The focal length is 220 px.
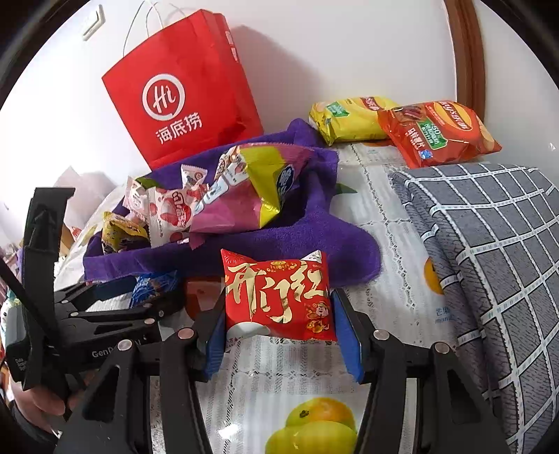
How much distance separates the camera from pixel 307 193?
0.179 m

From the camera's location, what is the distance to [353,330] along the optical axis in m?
0.077

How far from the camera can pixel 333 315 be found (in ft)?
0.335

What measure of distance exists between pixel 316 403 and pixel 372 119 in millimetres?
344

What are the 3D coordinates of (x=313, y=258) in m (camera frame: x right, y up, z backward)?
(0.016, -0.011, -0.116)

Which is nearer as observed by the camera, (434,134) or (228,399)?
(228,399)

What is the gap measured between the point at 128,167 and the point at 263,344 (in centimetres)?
61.5

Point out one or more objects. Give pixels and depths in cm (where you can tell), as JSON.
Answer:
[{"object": "yellow chip bag", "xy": [349, 118], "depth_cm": 26.8}, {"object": "grey checked folded cloth", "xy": [489, 244]}, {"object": "red paper bag", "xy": [182, 115], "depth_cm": 28.0}]

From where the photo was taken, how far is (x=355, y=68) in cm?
30.4

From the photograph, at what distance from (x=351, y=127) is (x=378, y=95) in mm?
177

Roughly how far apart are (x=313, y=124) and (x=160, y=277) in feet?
1.056

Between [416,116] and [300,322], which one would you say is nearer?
[300,322]

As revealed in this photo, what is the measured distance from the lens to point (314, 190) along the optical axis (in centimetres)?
17.6

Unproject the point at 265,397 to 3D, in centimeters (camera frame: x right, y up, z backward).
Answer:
(-1.2, -10.1, -10.8)

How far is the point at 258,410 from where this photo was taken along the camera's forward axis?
103 millimetres

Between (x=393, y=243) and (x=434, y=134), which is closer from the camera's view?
(x=393, y=243)

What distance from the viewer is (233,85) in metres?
0.264

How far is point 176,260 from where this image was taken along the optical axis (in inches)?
6.83
